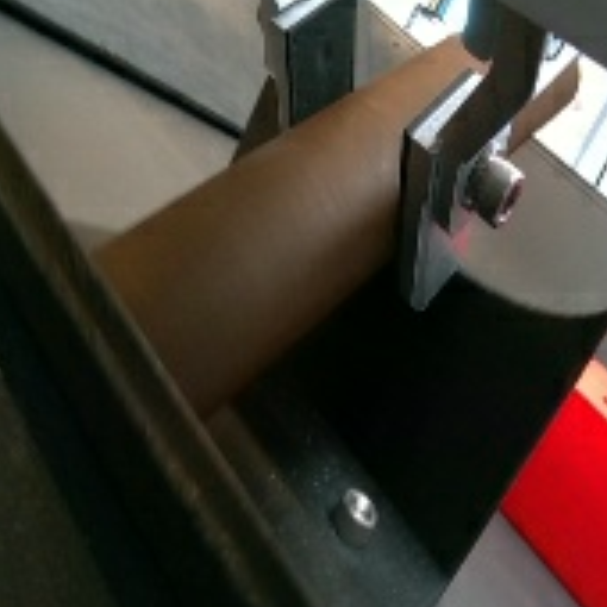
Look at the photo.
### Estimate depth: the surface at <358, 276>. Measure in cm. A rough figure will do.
13 centimeters, roughly.

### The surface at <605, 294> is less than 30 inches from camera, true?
Yep.

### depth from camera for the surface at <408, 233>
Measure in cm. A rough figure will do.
The depth is 12 centimeters.

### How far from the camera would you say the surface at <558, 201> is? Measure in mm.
It's about 544 millimeters away.

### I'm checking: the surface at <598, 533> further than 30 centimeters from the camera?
Nope.

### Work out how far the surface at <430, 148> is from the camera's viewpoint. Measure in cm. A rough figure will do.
It's 11 centimeters away.

